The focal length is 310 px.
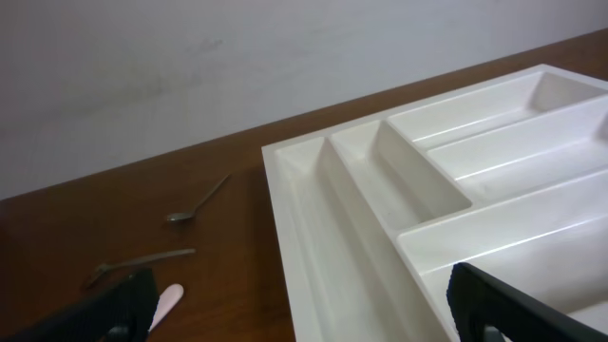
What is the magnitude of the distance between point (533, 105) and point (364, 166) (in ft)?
0.924

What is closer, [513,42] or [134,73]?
[134,73]

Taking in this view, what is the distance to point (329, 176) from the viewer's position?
1.362 ft

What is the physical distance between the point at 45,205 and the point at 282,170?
0.462 metres

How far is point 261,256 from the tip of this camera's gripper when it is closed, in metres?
0.250

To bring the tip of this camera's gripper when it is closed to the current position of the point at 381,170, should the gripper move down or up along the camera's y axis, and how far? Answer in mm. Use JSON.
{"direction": "up", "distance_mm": 36}

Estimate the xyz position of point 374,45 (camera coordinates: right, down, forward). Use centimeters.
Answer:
(13.1, -24.1, 58.3)

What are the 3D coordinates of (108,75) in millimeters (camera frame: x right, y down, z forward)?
(-339, -166, 527)

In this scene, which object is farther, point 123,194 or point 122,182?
point 122,182

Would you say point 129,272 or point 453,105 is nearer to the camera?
point 129,272

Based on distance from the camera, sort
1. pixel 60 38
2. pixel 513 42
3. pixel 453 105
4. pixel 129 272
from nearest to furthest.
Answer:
pixel 129 272, pixel 453 105, pixel 60 38, pixel 513 42

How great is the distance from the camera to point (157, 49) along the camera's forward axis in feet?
1.707

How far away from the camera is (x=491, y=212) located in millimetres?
264

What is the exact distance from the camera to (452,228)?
265 millimetres

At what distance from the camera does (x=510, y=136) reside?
1.197ft

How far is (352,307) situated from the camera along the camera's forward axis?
26.5 centimetres

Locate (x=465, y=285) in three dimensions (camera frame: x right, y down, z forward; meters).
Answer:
(0.045, 0.032, 0.087)

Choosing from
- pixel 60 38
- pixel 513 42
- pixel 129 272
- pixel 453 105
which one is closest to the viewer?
pixel 129 272

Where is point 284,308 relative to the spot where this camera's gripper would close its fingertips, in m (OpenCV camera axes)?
(-0.018, 0.089, 0.182)

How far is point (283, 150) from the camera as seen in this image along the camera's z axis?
416mm

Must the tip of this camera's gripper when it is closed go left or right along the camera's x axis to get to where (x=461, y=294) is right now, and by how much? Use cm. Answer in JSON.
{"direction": "right", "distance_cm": 4.6}

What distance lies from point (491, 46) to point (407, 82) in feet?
0.613

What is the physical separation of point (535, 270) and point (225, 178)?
397 millimetres

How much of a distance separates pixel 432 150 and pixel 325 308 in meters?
0.214

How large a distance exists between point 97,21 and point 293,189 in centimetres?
41.6

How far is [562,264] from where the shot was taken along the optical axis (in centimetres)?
25.5

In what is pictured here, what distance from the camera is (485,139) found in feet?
1.189
